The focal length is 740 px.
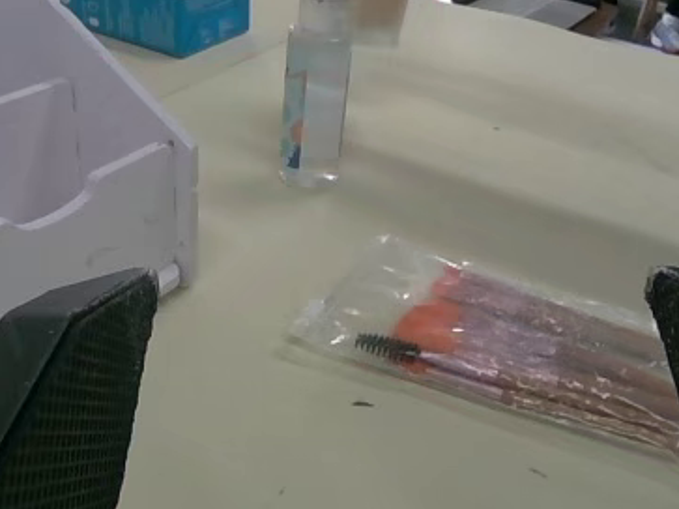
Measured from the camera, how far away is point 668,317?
9.7 cm

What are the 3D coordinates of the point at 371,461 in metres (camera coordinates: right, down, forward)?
(0.010, 0.065, 0.237)

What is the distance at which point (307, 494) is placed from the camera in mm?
225

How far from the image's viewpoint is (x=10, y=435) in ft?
0.20

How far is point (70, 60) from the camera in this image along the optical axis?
0.27m

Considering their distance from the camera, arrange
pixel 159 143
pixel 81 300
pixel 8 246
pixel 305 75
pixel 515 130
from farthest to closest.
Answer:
pixel 515 130
pixel 305 75
pixel 159 143
pixel 8 246
pixel 81 300

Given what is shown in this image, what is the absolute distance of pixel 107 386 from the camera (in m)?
0.08

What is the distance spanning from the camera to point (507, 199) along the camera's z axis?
0.38 meters

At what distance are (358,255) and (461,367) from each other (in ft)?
0.26

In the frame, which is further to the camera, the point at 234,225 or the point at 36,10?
the point at 234,225

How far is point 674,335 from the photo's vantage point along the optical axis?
0.313 ft

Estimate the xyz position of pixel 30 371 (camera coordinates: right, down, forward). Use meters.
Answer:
(-0.028, 0.011, 0.068)

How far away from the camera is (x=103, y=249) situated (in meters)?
0.25

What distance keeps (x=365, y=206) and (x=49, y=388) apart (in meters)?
0.30

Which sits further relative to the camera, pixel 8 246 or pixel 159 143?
pixel 159 143

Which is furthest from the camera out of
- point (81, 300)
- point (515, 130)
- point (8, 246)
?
point (515, 130)

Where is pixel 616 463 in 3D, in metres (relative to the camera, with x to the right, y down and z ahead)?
(0.090, 0.068, 0.243)

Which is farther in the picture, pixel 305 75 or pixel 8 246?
pixel 305 75

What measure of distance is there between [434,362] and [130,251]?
118 millimetres

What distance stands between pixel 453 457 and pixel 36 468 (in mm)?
192

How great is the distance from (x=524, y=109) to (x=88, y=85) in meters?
0.31

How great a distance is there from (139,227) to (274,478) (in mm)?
100

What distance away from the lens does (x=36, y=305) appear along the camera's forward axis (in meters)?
0.08
